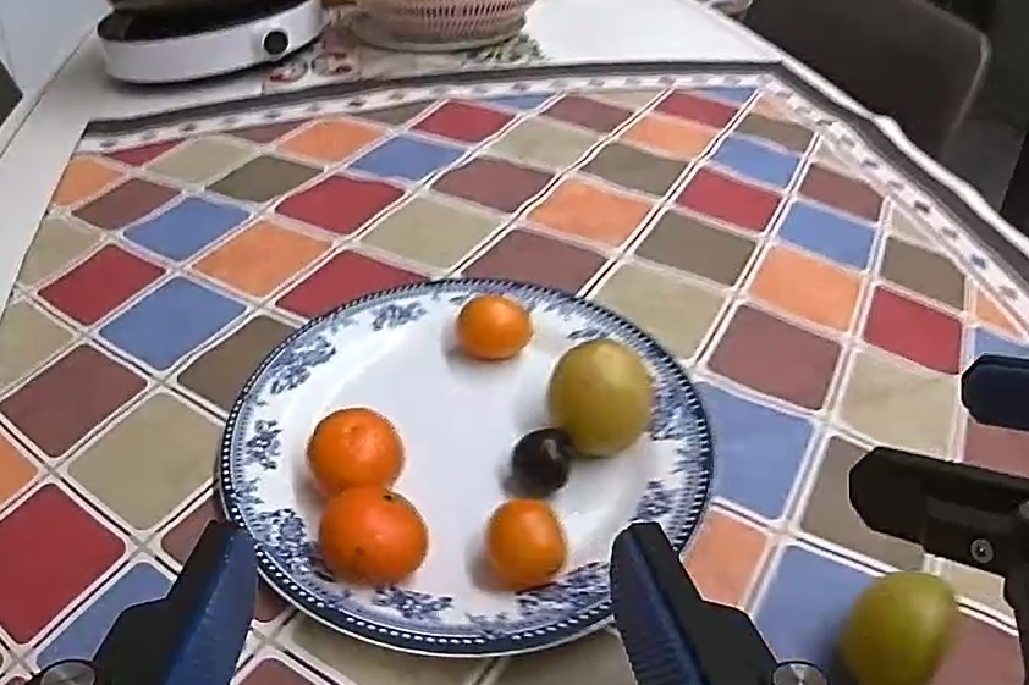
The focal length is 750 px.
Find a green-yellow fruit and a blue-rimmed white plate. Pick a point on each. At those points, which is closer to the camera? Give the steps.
Green-yellow fruit: pixel (900, 633), depth ~ 21.0 cm
Blue-rimmed white plate: pixel (383, 351), depth ~ 38.1 cm
Compare the depths: 21.0 < 38.1
Answer: green-yellow fruit
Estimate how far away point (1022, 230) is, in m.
1.216
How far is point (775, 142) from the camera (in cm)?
57.1
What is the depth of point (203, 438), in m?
0.347
